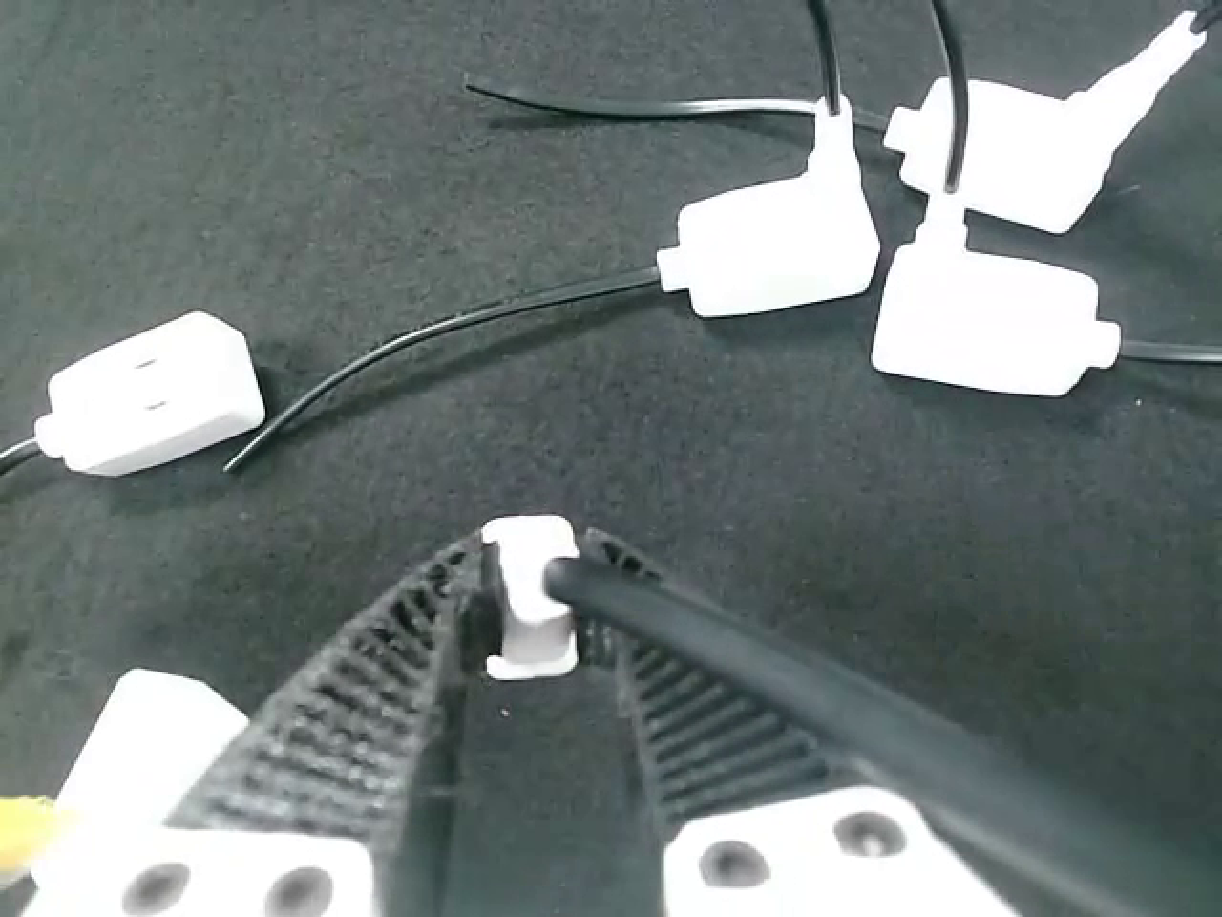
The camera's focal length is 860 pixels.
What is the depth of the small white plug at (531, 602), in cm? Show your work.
Physical size ~ 2.4 cm
Endpoints: (529, 517), (534, 677)
Size in pixels = sqrt((534 - 529)**2 + (677 - 517)**2) = 160 px
Distance = focal length * physical size / size in pixels = 860 * 2.4 / 160 = 12.9 cm
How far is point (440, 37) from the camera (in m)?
0.287
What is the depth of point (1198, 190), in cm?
23.8
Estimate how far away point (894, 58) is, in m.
0.266
